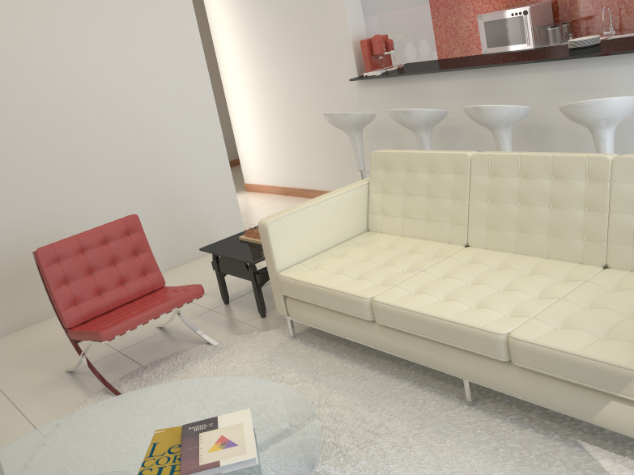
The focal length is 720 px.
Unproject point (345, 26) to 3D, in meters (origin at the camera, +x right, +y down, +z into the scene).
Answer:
(0.25, -1.87, 6.26)

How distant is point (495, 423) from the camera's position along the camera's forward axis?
306 cm

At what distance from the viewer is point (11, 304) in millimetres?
5258

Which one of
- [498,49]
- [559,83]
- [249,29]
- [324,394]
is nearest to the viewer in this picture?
[324,394]

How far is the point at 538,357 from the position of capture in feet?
9.03

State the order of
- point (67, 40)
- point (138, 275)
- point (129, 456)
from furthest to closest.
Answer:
point (67, 40) → point (138, 275) → point (129, 456)

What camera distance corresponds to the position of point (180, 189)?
237 inches

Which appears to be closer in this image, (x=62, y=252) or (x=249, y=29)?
(x=62, y=252)

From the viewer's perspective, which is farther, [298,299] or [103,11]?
[103,11]

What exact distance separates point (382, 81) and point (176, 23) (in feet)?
5.94

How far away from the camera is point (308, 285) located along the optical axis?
383 cm

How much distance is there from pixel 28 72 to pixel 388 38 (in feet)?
9.84

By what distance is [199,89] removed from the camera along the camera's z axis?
602 centimetres

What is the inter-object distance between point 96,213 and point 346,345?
2588mm

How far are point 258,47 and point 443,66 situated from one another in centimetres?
242

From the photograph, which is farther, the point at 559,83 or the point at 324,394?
the point at 559,83

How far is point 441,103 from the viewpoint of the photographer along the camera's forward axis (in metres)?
5.71

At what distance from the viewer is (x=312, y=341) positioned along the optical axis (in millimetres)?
4146

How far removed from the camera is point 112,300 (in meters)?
4.34

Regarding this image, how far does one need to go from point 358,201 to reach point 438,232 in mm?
605

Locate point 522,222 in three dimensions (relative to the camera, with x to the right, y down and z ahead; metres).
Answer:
(1.01, -0.08, 3.58)

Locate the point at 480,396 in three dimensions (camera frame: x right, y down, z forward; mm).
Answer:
(728, 706, 3275)

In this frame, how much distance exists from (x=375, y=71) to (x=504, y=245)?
9.32 feet
